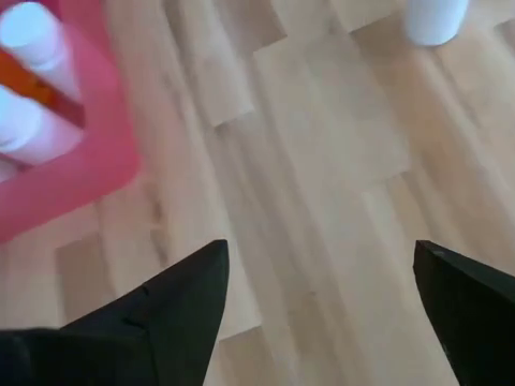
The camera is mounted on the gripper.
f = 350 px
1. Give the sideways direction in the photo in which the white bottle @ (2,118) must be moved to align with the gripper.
right
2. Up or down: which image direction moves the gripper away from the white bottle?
down
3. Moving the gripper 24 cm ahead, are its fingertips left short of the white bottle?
no
